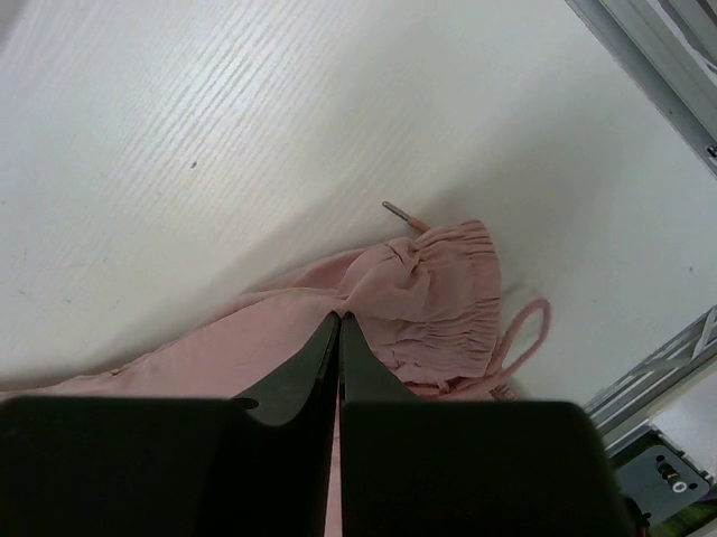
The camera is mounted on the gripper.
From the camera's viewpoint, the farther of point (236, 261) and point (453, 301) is point (236, 261).
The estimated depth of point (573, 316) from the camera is 11.0in.
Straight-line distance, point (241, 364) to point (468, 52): 8.4in.
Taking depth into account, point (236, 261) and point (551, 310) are 7.9in apart.
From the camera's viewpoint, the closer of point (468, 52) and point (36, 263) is point (468, 52).
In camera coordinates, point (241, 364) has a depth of 10.2in.
